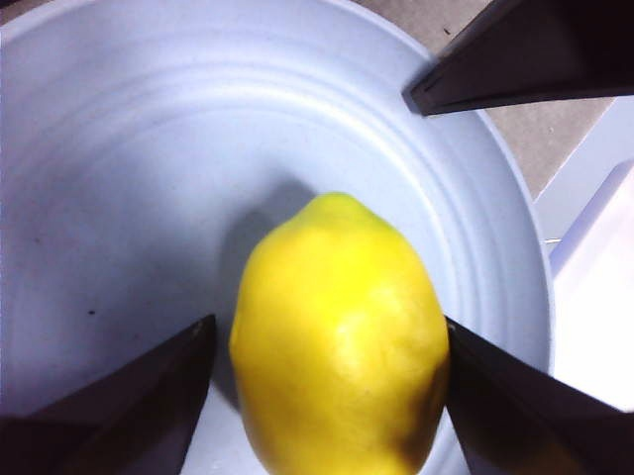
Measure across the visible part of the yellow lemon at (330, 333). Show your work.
Actual span ~ 5.1 cm
Edge pixels: (231, 333), (446, 333)
Span in pixels = 446 - 231 = 215 px
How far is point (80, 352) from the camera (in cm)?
13.7
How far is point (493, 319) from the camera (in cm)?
18.1
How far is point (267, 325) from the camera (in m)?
0.100
